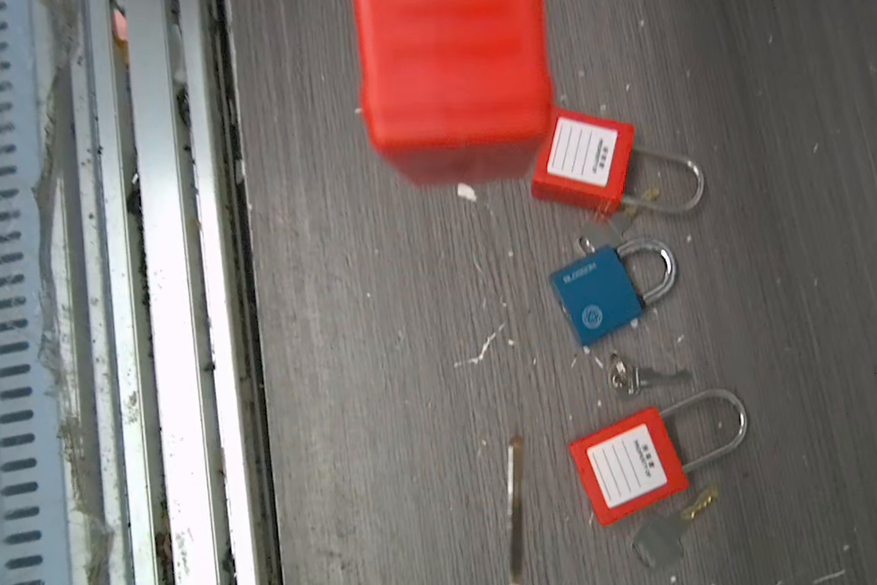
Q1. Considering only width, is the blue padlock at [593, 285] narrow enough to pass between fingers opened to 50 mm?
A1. yes

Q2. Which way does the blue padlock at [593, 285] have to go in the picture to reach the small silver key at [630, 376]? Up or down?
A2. down

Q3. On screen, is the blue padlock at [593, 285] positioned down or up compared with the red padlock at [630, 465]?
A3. up

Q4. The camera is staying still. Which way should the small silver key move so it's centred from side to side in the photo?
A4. left

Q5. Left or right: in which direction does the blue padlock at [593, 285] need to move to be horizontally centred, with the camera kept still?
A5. left

